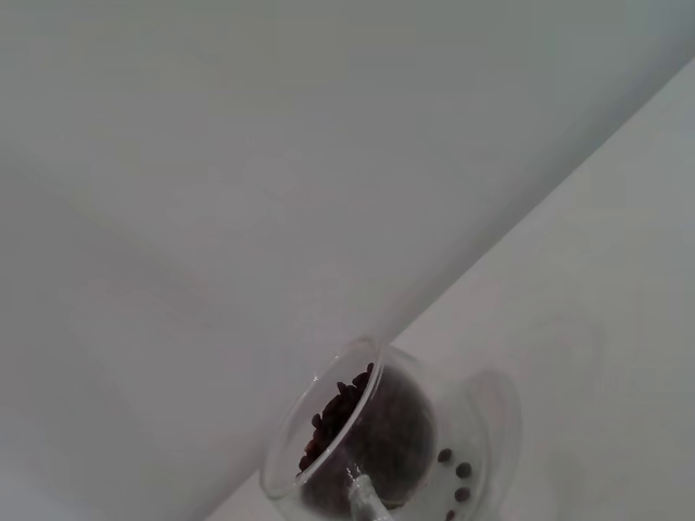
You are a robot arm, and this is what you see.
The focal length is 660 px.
Operator: Which one's further back, the surface at (329, 67) or the surface at (566, 368)?
Robot: surface at (329, 67)
Operator: Between the surface at (419, 153) and the surface at (285, 382), which is nearer the lens?
Robot: surface at (419, 153)
Operator: How far is the surface at (219, 21) from me, looking through this camera? [centimetres]
Robot: 42.6
